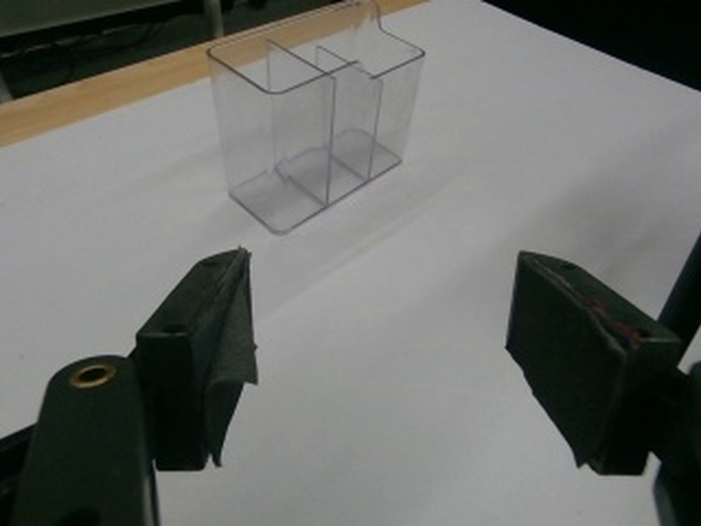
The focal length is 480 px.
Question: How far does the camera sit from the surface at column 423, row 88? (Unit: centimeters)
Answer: The depth is 45.0 cm.

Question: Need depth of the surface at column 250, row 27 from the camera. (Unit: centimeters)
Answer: 202.2 cm or so.

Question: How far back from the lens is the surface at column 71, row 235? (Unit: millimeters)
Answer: Around 293 mm.

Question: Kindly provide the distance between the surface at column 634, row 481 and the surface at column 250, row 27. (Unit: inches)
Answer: Around 86.1 in, point to point.

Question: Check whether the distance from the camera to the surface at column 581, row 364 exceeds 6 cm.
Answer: yes

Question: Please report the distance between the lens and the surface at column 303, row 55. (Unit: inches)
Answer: That's 12.1 in.

